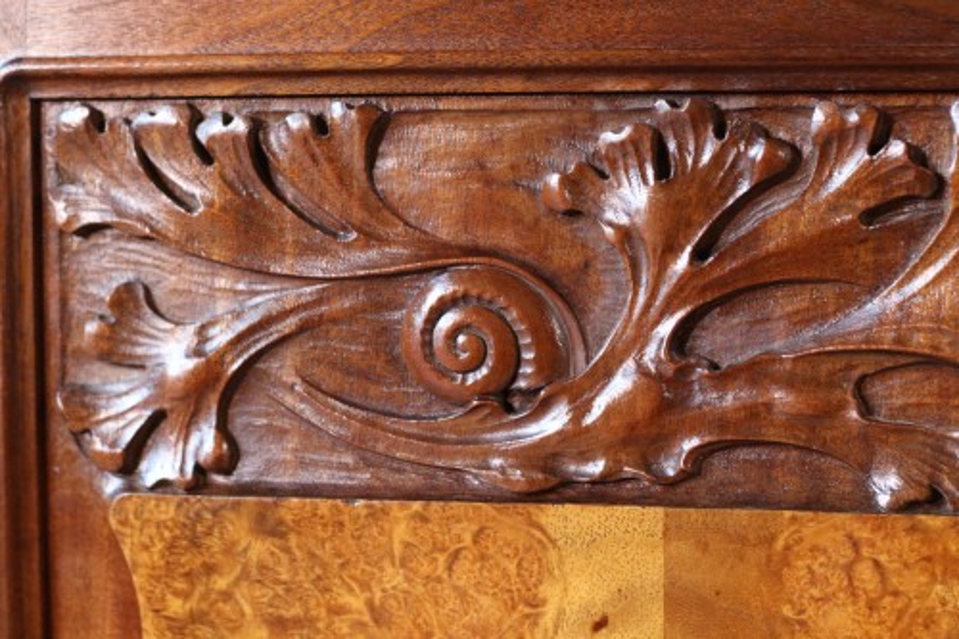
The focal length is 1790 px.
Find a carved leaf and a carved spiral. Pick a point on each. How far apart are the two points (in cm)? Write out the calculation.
Carved leaf: at (236, 189), depth ≈ 64.0 cm
Carved spiral: at (488, 336), depth ≈ 62.5 cm
Gap in the image plane ≈ 10.4 cm
Depth gap = 64.0 − 62.5 = 1.5 cm
Distance = √(gap in the image plane² + depth gap²) = √(10.4² + 1.5²) = 10.5 cm
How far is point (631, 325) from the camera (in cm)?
61.8
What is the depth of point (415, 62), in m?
0.62
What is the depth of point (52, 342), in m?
0.66
